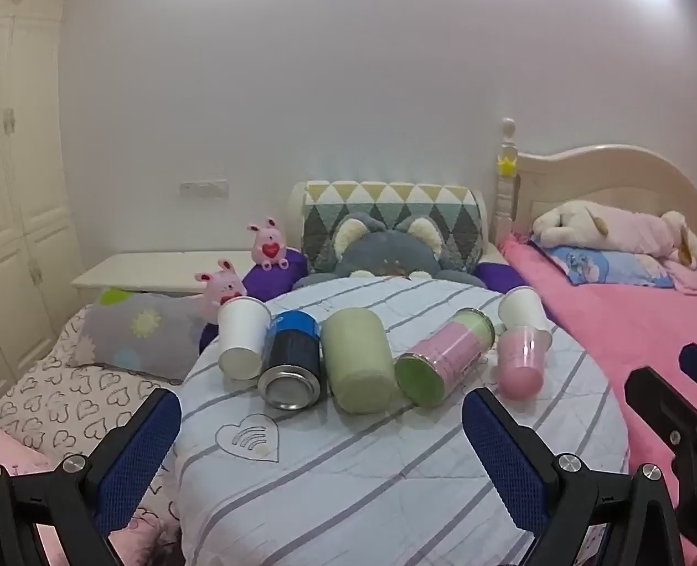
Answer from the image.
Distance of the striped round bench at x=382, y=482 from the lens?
Close to 257 millimeters.
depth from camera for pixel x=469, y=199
Close to 1216 millimeters.
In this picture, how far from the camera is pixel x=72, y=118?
Maybe 1222 millimeters.
